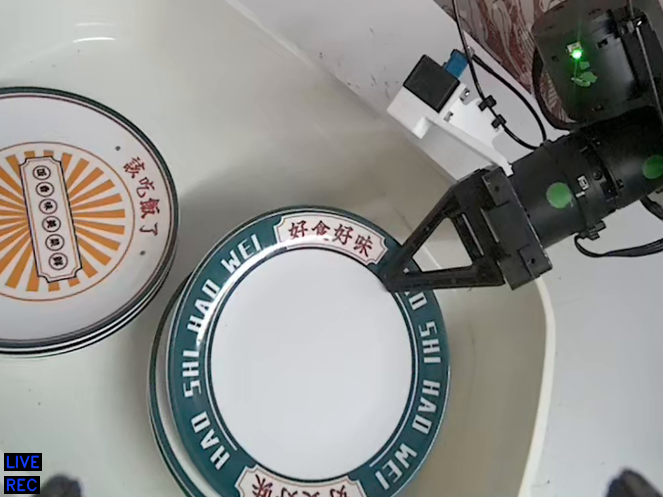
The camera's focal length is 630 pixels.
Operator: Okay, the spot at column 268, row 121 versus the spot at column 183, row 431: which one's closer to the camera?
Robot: spot at column 183, row 431
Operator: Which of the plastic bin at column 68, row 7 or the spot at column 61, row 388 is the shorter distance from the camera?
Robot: spot at column 61, row 388
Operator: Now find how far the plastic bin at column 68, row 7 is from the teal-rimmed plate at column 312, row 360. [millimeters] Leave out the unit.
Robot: 315
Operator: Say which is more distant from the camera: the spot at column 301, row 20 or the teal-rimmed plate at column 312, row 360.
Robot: spot at column 301, row 20
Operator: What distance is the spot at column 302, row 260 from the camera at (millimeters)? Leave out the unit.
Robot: 435
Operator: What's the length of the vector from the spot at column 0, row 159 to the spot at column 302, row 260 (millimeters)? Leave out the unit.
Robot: 214
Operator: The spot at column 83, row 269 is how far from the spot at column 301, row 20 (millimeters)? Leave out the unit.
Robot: 358
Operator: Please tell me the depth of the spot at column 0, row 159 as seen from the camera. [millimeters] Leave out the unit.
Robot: 429
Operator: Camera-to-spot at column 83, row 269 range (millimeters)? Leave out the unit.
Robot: 421
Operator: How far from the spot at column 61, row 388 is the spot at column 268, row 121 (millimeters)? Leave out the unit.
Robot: 239
